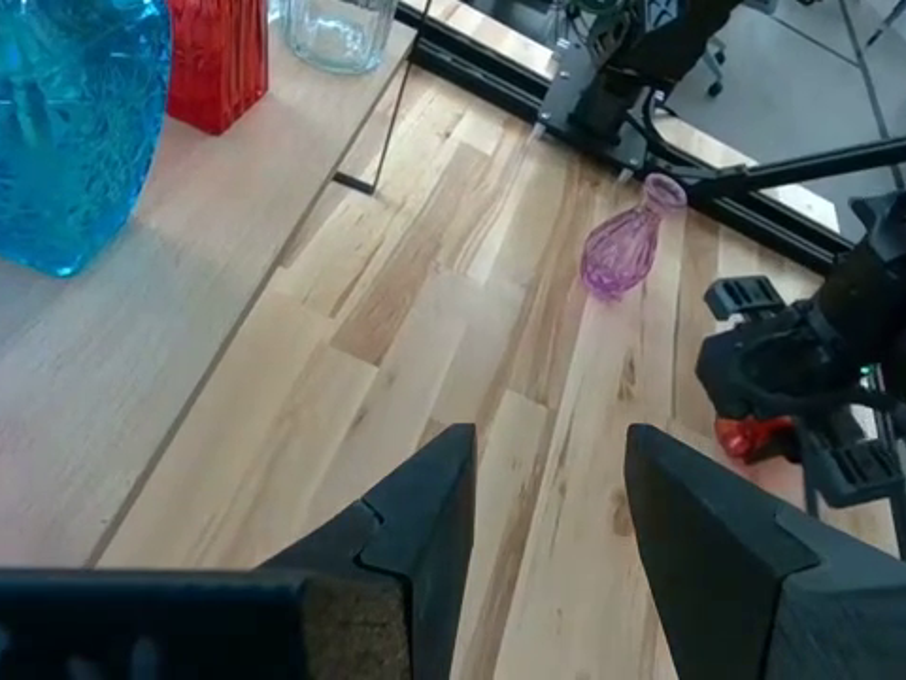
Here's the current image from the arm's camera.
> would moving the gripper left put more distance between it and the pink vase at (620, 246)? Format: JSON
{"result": true}
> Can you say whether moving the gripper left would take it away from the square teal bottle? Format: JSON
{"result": false}
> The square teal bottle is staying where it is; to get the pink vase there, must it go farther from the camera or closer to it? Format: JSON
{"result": "closer"}
